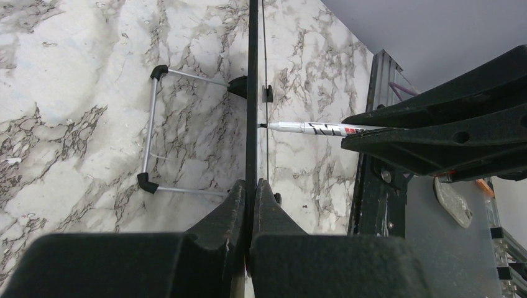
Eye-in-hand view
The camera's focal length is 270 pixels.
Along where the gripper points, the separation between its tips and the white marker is 7 centimetres.
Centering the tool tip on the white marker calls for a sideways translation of 4 centimetres right.
